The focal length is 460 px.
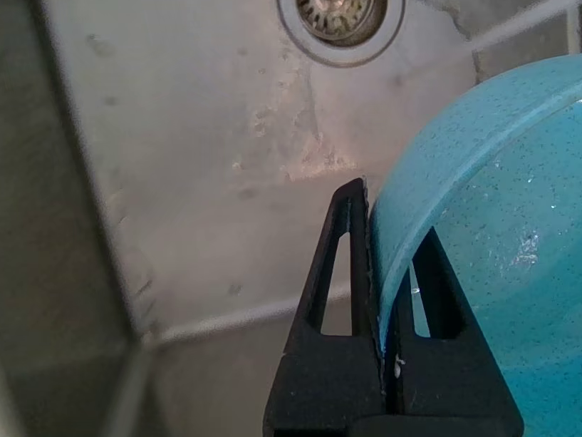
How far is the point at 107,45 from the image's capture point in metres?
0.394

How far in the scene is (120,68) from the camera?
399 mm

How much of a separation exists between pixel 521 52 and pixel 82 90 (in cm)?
42.7

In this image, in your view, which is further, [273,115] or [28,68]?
[273,115]

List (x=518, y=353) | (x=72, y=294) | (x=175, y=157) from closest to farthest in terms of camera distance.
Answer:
(x=518, y=353), (x=72, y=294), (x=175, y=157)

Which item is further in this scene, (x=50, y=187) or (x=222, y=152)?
(x=222, y=152)

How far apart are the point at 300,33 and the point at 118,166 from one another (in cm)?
19.9

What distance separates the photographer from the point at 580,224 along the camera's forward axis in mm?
144

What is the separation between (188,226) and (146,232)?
3.7 centimetres

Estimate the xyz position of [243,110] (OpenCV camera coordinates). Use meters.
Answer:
(-0.041, -0.097, 0.427)

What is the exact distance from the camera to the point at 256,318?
1.482 feet

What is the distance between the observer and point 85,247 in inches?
14.29

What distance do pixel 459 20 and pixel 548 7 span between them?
0.105 meters

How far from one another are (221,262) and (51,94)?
194 mm

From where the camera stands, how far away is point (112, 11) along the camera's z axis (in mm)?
390

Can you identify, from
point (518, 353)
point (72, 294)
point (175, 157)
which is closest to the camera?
point (518, 353)

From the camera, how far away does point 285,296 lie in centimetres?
45.7

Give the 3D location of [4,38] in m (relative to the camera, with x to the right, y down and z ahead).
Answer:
(-0.174, -0.110, 0.297)

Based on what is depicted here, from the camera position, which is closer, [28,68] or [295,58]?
[28,68]

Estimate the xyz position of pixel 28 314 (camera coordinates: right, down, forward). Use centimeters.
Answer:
(-13.4, 4.9, 24.9)

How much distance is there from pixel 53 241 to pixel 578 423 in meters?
0.293

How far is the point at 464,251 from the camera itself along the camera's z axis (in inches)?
5.88

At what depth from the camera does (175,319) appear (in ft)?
1.445
